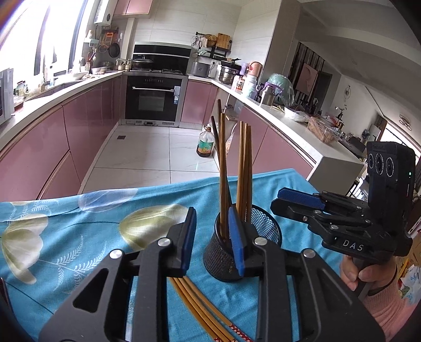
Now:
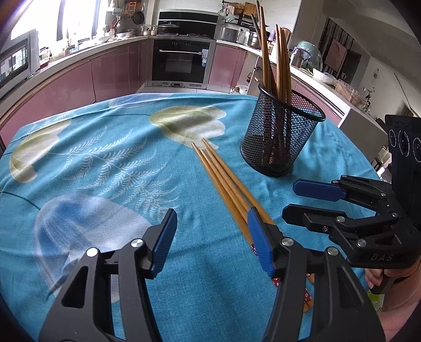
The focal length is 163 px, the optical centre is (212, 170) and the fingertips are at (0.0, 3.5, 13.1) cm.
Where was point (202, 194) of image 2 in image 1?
[174, 308]
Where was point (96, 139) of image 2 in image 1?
[77, 251]
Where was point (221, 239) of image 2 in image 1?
[191, 337]
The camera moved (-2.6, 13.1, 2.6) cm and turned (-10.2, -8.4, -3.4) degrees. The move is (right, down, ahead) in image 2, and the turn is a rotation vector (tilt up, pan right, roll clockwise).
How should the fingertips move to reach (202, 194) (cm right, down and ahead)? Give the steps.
Same point in image 1: (174, 308)
Lens distortion: too large to triangulate
Estimated depth ≈ 16.8 cm
Right of the camera = (x - centre x) × depth / focal length = (202 - 212) × 16.8 / 163 = -1.0 cm
Down from the camera = (y - centre y) × depth / focal length = (194 - 170) × 16.8 / 163 = 2.5 cm
Offset = (right, down, depth) - fingertips = (-1.0, 2.5, 16.8) - (0.0, 3.5, 13.1) = (-1.0, -1.0, 3.7) cm
Between the fingers? no
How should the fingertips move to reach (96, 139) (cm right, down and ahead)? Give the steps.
Same point in image 1: (77, 251)
Lens distortion: too large to triangulate
Estimated depth ≈ 19.1 cm
Right of the camera ≈ -17.1 cm
Down from the camera ≈ -4.6 cm
Offset = (right, down, depth) - fingertips = (-17.1, -4.6, 19.1) - (0.0, 3.5, 13.1) = (-17.1, -8.1, 6.0) cm
Between the fingers? no
